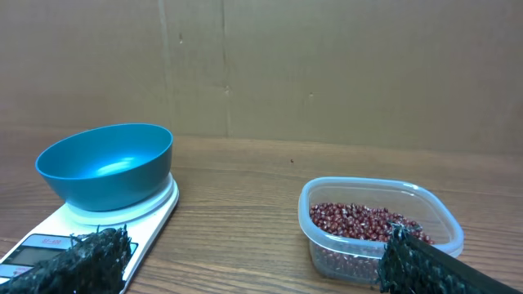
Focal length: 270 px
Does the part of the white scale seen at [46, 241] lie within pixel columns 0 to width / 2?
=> yes
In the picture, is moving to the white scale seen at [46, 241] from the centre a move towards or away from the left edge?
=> towards
